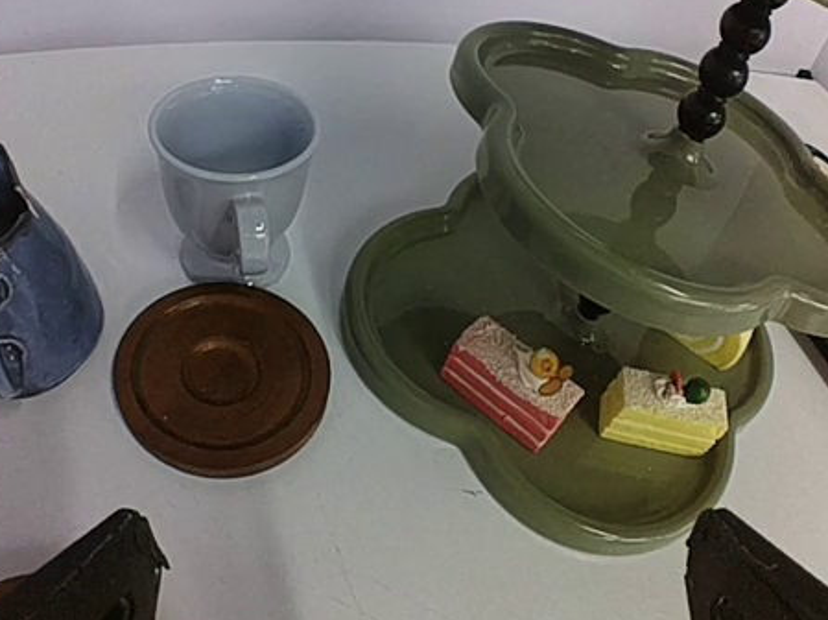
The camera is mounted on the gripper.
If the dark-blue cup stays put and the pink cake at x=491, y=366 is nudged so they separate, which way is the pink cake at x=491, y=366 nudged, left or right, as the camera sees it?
right
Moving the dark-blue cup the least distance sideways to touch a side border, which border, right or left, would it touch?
left
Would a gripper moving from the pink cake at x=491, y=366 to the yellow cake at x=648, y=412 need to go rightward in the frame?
yes
